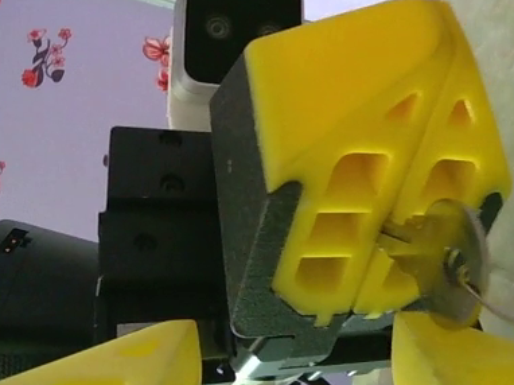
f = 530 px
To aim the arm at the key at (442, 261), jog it 0.023 metres to the right and 0.019 metres up.
